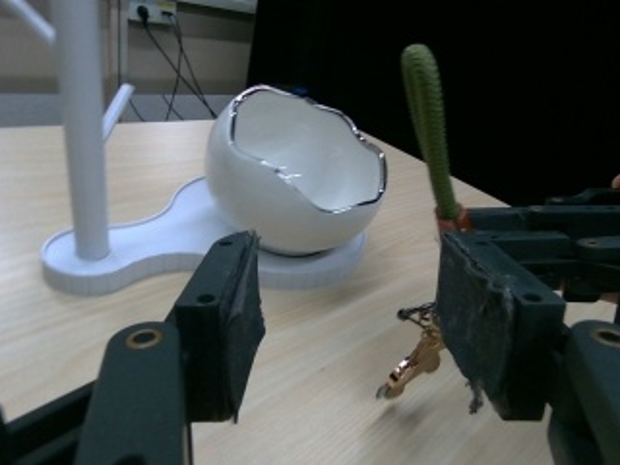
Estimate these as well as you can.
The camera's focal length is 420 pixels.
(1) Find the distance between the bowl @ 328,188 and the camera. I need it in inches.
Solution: Around 14.1 in.
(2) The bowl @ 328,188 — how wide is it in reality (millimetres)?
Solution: Around 123 mm.
